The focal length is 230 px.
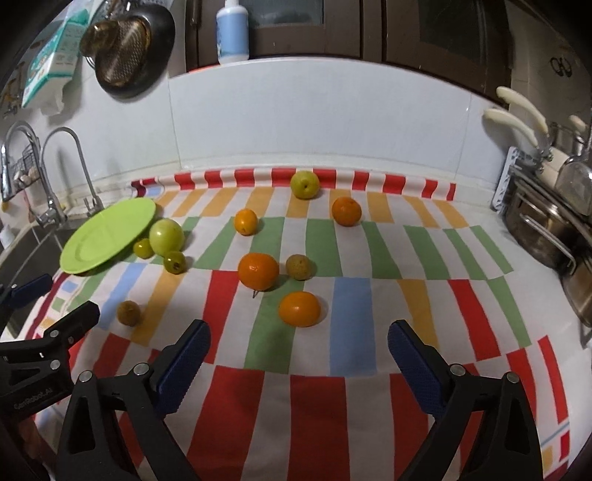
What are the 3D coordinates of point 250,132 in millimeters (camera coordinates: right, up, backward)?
(-89, 227, -373)

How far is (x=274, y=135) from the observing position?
1.235ft

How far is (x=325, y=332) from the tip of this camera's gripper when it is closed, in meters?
0.074

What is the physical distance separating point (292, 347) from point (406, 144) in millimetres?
399

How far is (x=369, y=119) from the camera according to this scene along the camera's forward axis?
341mm

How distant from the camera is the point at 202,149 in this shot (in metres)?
0.395

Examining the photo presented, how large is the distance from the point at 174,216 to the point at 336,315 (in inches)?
12.25

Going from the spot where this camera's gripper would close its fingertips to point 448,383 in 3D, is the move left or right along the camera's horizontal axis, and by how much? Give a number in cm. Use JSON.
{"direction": "right", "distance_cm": 5.0}

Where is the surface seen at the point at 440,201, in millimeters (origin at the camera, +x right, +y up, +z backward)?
(285, 107, -389)

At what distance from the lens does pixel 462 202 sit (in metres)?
0.397

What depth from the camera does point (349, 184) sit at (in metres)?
0.405

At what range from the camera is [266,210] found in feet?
1.154

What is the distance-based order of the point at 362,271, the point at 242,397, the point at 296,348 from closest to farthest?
1. the point at 242,397
2. the point at 296,348
3. the point at 362,271

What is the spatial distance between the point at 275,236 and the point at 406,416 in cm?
25.3

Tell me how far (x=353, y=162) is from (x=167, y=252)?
347 millimetres

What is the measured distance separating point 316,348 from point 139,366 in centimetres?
14.5

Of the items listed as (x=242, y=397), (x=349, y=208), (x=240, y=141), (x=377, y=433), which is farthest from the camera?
(x=240, y=141)

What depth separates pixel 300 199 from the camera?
1.247 feet

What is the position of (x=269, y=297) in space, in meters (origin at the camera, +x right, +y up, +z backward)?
(-0.029, -0.042, -0.223)

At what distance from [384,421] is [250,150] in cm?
44.9

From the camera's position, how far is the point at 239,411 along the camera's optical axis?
0.447 ft

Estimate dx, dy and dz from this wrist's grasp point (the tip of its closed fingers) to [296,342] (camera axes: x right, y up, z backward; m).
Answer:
(-0.003, -0.038, -0.056)

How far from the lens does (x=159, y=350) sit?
169 mm

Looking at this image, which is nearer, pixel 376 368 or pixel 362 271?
pixel 376 368

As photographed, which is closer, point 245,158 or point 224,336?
point 224,336

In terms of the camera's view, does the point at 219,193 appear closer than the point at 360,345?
No

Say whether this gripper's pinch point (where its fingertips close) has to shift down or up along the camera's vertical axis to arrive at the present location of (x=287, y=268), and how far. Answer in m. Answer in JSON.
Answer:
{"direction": "up", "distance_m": 0.023}
